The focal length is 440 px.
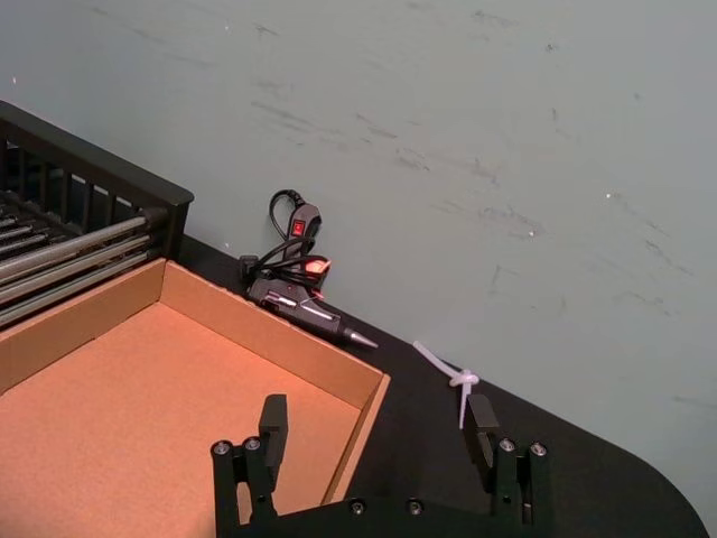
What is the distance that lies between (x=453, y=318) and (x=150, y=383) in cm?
25.6

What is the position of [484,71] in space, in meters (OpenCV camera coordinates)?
(0.093, -0.155, 0.332)

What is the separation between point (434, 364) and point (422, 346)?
21 millimetres

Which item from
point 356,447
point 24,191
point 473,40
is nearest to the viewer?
point 356,447

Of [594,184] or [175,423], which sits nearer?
[175,423]

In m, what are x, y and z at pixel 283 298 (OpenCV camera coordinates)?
(-0.067, 0.020, 0.383)

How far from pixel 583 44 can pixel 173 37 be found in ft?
1.132

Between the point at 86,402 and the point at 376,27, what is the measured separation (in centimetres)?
33.3

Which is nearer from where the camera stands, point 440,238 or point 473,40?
point 473,40

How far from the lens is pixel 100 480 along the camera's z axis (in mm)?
226

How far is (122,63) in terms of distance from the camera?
42.5 cm

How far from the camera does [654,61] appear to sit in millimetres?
299

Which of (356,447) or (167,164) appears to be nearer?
(356,447)

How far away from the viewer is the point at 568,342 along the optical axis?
38.4 centimetres

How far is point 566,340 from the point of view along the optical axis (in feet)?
1.260

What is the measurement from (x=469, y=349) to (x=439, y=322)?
0.126ft

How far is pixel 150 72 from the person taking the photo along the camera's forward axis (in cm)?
41.8

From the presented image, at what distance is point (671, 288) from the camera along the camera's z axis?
0.344 metres

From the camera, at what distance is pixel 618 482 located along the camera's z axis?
36.6cm

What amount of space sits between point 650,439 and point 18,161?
0.615m

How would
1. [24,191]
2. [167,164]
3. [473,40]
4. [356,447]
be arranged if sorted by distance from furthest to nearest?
[167,164], [24,191], [473,40], [356,447]

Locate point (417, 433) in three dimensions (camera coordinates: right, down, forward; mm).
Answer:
(43, 120, 336)

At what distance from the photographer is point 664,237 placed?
1.093 ft
